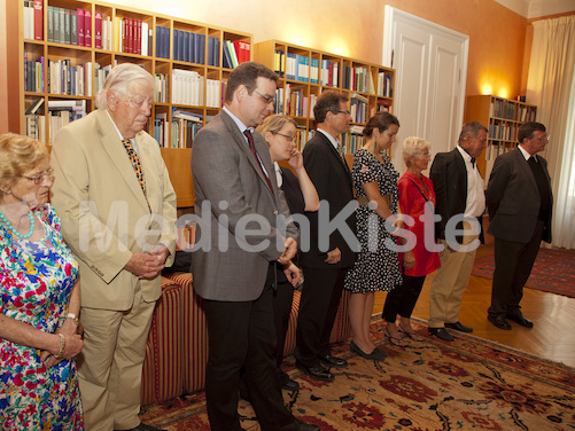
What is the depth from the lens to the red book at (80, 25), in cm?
391.4
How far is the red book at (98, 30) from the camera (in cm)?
399.4
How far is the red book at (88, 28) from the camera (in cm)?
395.3
